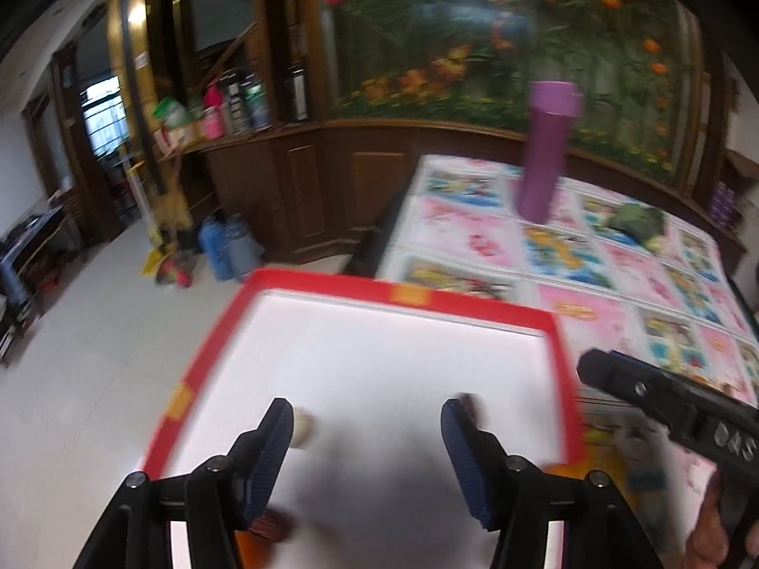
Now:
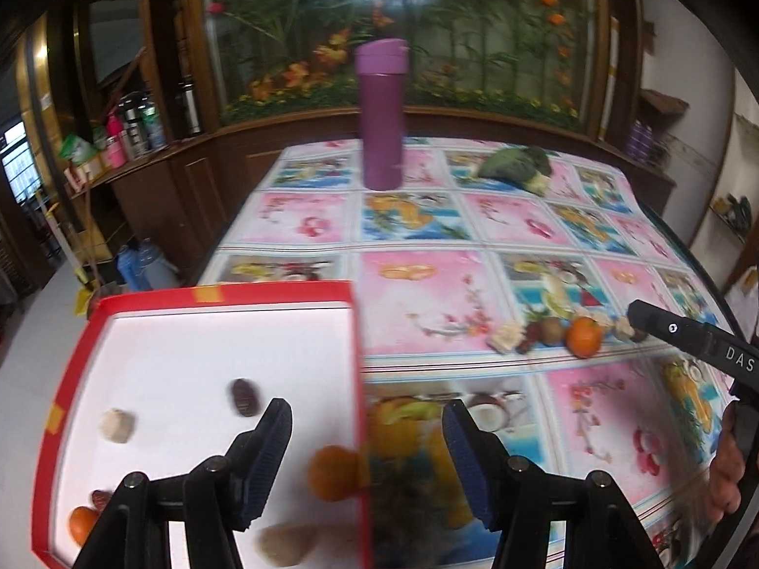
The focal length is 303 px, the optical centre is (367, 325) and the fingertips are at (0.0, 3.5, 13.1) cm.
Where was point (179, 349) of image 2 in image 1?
[372, 348]
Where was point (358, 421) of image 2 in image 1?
[572, 446]
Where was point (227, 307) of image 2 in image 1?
[428, 313]
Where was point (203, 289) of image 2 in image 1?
[405, 288]
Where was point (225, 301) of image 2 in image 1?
[428, 306]
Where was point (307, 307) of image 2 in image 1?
[511, 330]
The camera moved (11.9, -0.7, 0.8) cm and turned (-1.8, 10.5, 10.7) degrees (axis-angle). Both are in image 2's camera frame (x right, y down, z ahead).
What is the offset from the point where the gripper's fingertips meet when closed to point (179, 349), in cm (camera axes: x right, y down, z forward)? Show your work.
Match in image 1: (372, 348)
Lens distortion: too large to triangulate
Depth ≈ 21.4 cm
Right of the camera ≈ -15.4 cm
Down from the camera ≈ 2.0 cm
Offset = (right, down, depth) - fingertips = (-15.4, 2.0, 21.4) - (0.0, 3.5, 13.1) = (-15.4, -1.5, 8.3) cm
Would the fingertips close on that exact spot? no
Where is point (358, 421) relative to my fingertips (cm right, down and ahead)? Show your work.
Match in image 1: (572, 446)
Lens distortion: too large to triangulate
Depth ≈ 17.3 cm
Right of the camera ≈ -0.5 cm
Down from the camera ≈ 5.7 cm
Offset = (right, down, depth) - fingertips = (-0.5, 5.7, 17.3) - (0.0, 3.5, 13.1) = (-0.5, 2.2, 4.2) cm
Would the fingertips close on that exact spot? no
